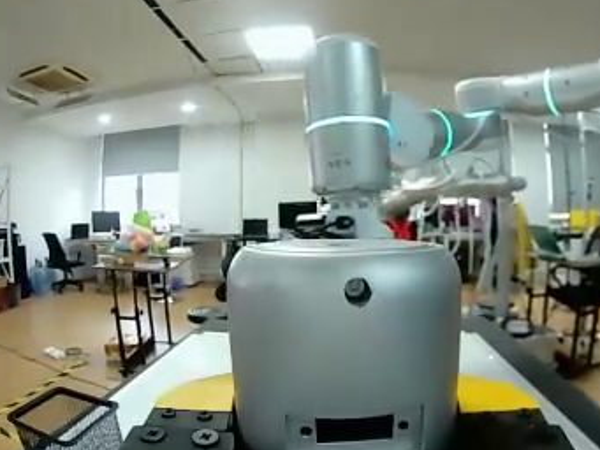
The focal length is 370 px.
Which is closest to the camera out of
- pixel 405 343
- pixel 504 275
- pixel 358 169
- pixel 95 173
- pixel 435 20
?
pixel 405 343

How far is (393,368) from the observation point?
0.214ft

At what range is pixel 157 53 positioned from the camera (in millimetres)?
3197

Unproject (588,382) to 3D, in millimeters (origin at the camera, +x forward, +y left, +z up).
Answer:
(1537, -1629, -948)

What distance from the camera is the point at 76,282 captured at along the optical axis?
4.756m

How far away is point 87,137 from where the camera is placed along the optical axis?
17.032 ft

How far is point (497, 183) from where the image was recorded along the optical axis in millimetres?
1860

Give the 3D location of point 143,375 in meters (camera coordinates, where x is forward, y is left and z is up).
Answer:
(0.534, 0.261, -0.241)

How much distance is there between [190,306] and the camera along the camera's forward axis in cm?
401.1

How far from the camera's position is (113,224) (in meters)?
5.119

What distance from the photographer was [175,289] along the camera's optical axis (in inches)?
192.83

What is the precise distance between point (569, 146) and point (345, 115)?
4.939 metres

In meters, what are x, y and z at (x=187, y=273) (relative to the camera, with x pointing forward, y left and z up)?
(5.105, 1.608, -0.682)

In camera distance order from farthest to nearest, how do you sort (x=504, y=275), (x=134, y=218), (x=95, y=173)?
(x=95, y=173) > (x=134, y=218) > (x=504, y=275)

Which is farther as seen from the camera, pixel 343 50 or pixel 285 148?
pixel 285 148

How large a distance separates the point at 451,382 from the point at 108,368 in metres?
2.739

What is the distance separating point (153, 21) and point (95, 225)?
358.5 cm

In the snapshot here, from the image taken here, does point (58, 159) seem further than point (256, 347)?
Yes

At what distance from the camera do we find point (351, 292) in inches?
2.60

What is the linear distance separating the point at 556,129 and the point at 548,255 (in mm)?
3008

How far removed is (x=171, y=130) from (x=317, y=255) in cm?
555.5

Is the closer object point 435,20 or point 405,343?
point 405,343

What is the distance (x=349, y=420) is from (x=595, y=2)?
3.288m
